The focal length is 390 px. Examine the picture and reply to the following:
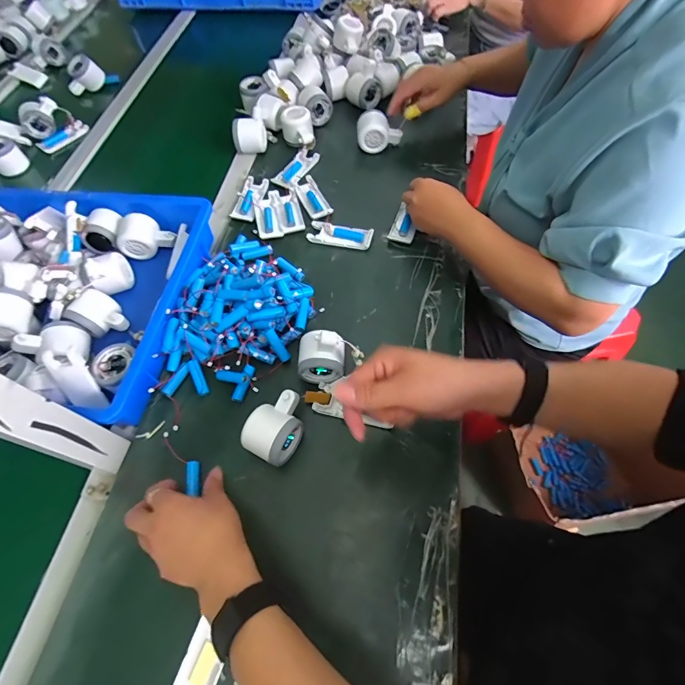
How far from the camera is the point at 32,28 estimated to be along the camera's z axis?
1.152 meters

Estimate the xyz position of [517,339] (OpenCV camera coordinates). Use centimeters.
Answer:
(32.7, -0.5, 73.6)

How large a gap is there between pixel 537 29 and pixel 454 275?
0.308m

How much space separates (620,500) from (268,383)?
1144mm

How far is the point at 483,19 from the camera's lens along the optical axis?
43.88 inches

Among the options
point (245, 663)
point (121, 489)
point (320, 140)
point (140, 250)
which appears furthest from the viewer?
point (320, 140)

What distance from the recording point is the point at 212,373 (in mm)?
536

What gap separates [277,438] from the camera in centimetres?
45.6

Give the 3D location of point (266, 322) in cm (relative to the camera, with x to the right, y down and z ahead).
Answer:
(-10.3, -2.7, 53.9)

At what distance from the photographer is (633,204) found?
0.422 m

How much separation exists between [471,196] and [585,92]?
1.016m

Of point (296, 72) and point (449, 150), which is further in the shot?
point (296, 72)

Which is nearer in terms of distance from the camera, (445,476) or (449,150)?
(445,476)

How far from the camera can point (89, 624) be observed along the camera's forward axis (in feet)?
1.366

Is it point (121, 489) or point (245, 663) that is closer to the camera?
point (245, 663)

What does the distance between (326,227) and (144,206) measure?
0.984 ft

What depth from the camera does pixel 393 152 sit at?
2.583ft

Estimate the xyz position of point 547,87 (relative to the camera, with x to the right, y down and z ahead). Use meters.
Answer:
(0.288, -0.359, 0.554)

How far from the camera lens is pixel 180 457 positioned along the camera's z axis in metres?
0.480

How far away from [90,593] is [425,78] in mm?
904

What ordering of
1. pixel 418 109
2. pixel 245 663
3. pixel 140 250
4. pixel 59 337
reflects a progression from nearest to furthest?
pixel 245 663 → pixel 59 337 → pixel 140 250 → pixel 418 109

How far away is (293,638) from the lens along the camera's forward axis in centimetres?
30.9

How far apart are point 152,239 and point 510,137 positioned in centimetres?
59.9
